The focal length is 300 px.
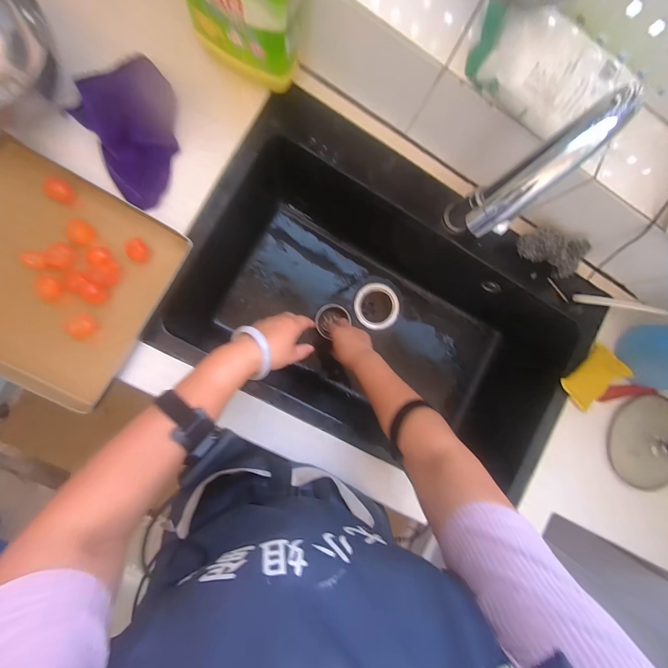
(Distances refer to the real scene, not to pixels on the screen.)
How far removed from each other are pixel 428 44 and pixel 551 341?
565mm

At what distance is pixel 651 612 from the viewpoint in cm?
58.3

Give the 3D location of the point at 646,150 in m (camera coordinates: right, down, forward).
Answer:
(0.511, -0.301, 0.488)

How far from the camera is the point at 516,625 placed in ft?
0.65

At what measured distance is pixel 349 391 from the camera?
0.70m

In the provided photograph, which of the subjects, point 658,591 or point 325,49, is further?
point 658,591

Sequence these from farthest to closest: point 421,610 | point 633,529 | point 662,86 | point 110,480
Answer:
point 633,529
point 662,86
point 110,480
point 421,610

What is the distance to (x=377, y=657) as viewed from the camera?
185 mm

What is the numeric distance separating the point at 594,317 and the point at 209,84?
796 mm

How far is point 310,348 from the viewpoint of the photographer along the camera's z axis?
43.9 centimetres

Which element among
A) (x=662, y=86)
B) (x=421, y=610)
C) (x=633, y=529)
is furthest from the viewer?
(x=633, y=529)

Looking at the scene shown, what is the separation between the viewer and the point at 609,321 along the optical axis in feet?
1.92

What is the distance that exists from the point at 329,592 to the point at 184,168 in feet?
1.78

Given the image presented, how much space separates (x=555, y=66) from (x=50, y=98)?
0.63 m

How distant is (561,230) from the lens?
0.52m

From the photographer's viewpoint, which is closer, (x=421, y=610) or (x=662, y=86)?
(x=421, y=610)

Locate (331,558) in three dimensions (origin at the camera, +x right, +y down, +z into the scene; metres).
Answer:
(-0.002, 0.182, 0.242)

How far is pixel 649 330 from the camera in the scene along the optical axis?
27.16 inches

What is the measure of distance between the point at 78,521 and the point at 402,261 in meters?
0.66

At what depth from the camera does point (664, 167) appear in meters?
0.49

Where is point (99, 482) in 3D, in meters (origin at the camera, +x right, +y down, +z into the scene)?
(-0.195, 0.124, 0.249)

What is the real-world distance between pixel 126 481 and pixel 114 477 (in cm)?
1.1
